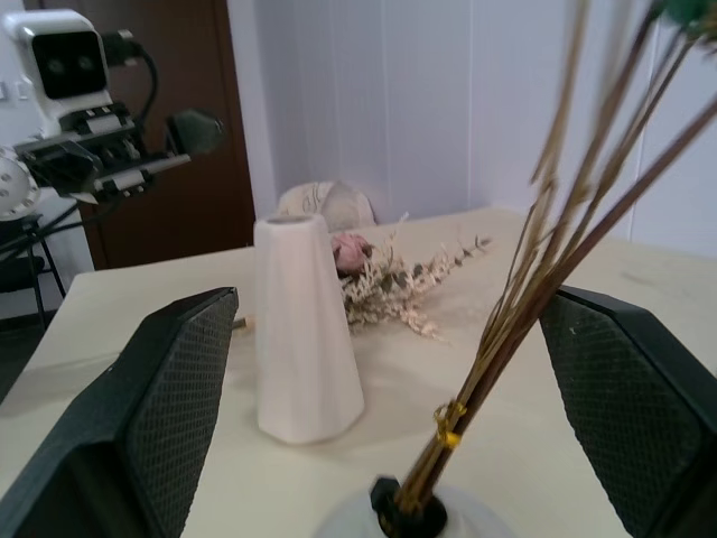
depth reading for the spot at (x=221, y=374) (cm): 9.2
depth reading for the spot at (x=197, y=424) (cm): 7.6
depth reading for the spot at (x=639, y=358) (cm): 6.7
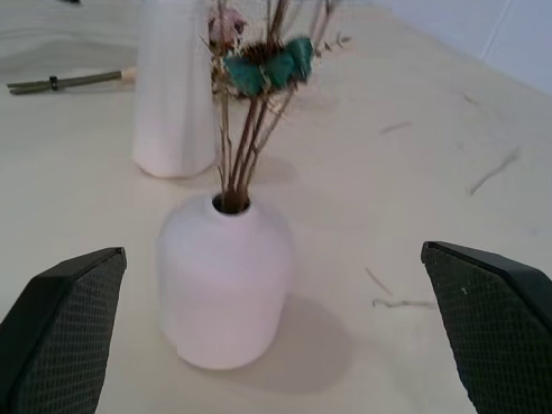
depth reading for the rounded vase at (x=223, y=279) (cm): 21.4
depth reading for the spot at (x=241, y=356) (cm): 24.3
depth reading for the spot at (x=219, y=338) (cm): 23.2
